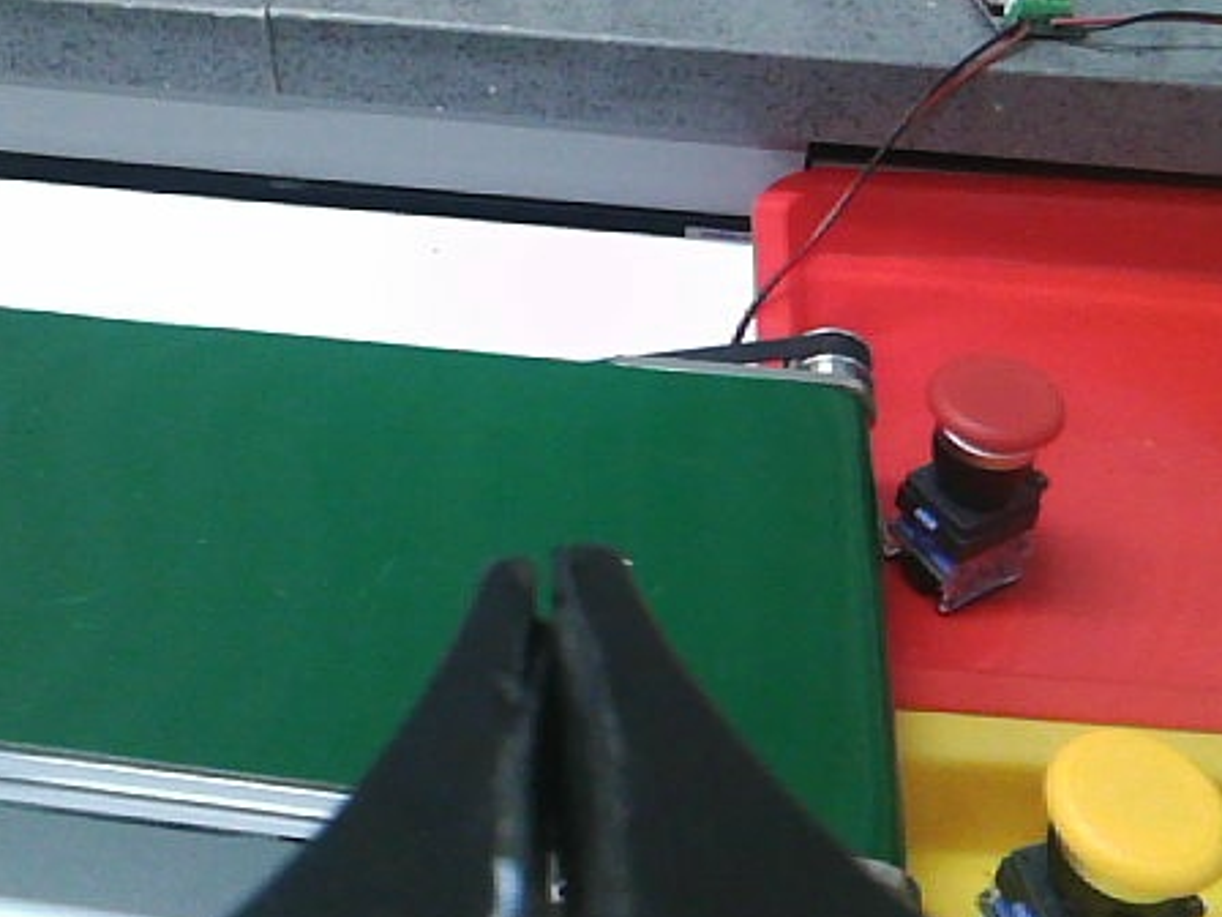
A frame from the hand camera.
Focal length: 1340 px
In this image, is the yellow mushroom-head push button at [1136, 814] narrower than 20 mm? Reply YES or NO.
NO.
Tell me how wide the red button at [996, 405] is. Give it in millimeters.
36 mm.
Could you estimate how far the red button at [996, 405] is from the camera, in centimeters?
38.3 cm.
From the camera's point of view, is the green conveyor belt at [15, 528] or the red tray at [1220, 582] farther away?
The red tray.
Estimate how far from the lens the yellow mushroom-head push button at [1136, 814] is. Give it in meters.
0.283 m.
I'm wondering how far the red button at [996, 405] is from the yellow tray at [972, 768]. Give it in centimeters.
9.9 cm.
